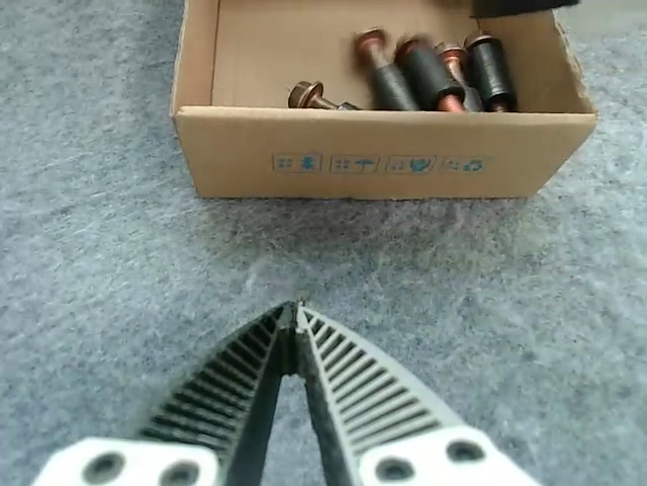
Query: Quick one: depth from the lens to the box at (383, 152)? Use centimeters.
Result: It's about 17.2 cm away.
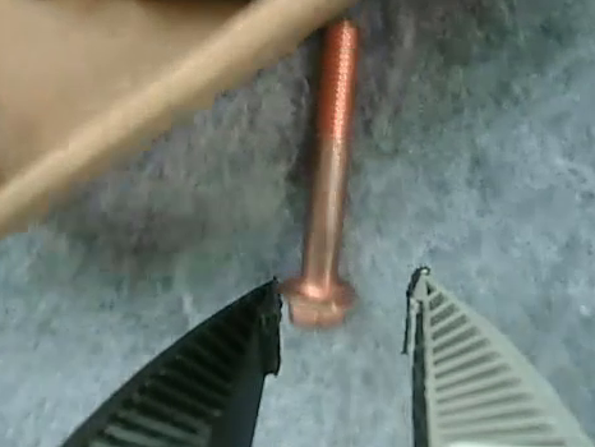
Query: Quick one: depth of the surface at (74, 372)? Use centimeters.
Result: It's about 17.3 cm away.
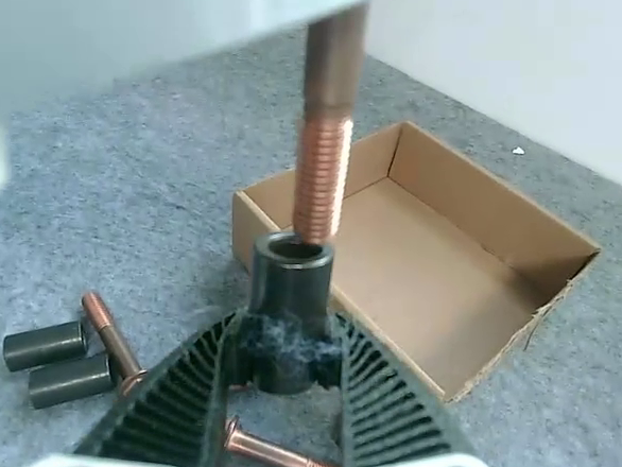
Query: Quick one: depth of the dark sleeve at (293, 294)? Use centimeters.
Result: It's about 10.4 cm away.
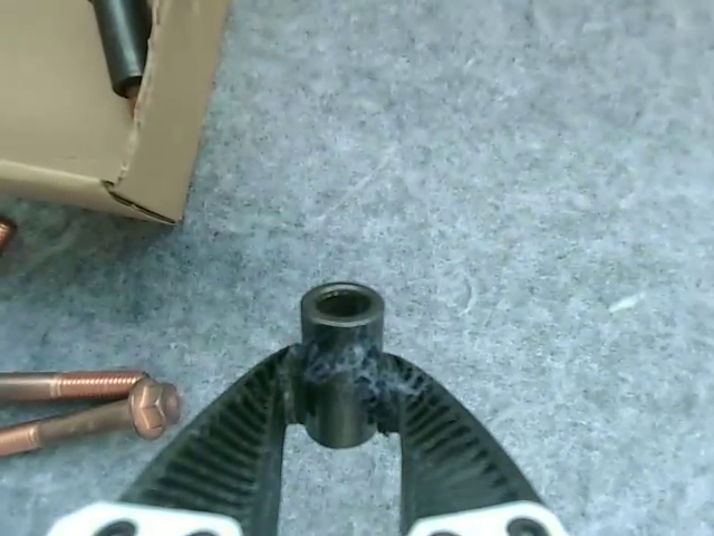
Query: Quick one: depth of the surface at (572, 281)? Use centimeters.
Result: It's about 17.8 cm away.
